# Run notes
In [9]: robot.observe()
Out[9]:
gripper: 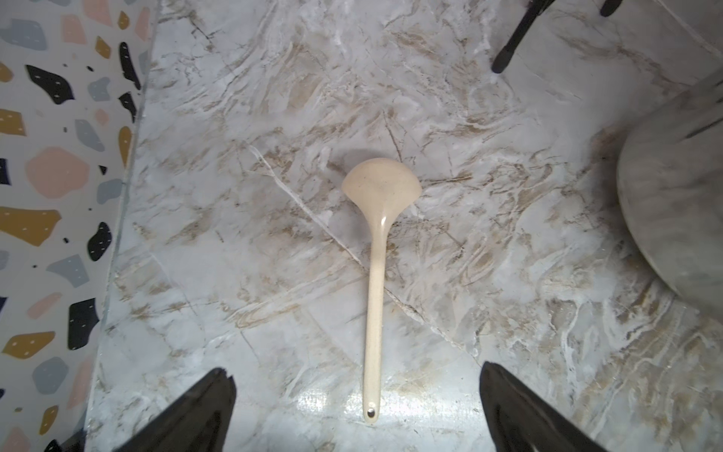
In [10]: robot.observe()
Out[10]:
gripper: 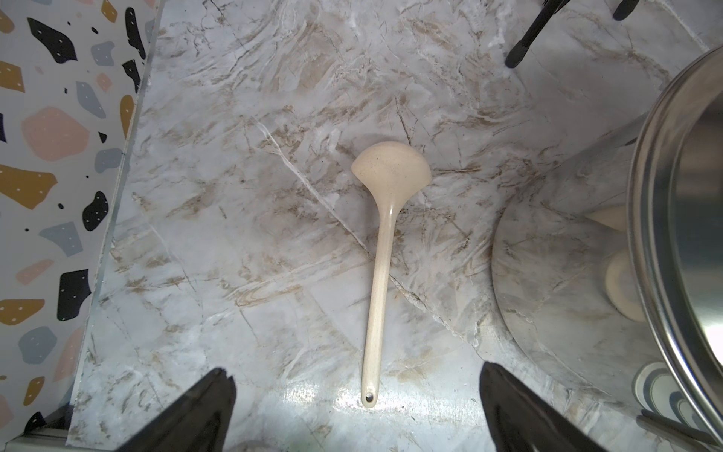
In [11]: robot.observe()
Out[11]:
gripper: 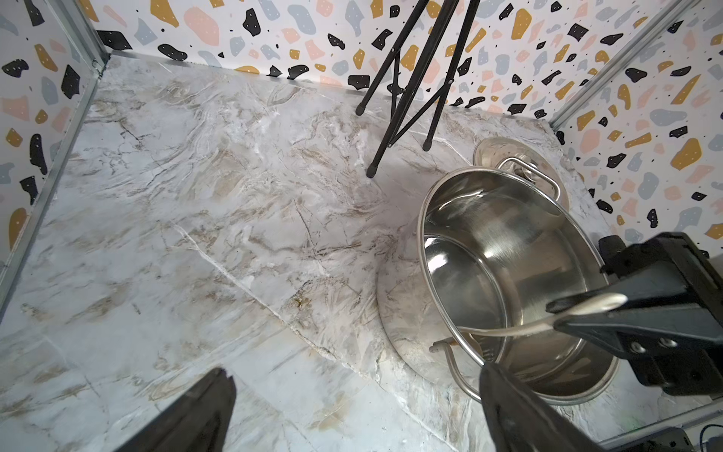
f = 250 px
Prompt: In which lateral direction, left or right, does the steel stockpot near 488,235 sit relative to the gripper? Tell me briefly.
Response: Easy: right.

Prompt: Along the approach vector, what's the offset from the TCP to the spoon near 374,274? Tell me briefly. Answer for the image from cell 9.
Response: Around 159 mm forward.

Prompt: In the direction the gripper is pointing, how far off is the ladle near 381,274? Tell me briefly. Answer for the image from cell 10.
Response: Estimated 155 mm.

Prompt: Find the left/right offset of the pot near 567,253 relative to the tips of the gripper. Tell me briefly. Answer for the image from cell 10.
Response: About 158 mm to the right, I think.

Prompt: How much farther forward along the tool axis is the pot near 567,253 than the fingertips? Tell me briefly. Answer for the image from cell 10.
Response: About 101 mm.

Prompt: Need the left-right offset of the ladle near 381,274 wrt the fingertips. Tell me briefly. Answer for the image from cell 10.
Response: Should be 25 mm to the right.

